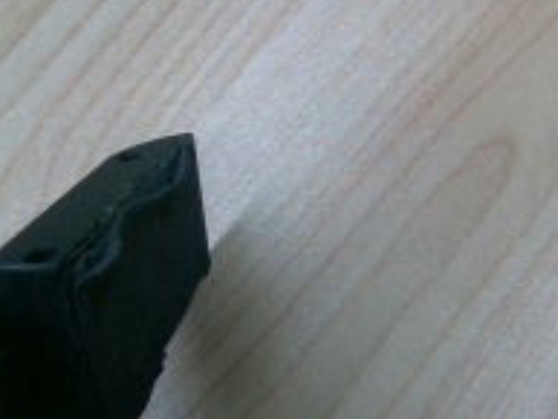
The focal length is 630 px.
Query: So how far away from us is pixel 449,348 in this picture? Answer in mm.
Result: 99 mm.
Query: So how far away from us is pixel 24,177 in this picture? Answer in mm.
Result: 123 mm.
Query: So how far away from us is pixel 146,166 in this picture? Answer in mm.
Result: 88 mm.
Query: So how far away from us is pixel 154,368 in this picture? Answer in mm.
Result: 84 mm.
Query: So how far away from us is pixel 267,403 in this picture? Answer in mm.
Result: 102 mm.
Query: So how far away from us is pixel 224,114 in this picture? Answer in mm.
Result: 121 mm.
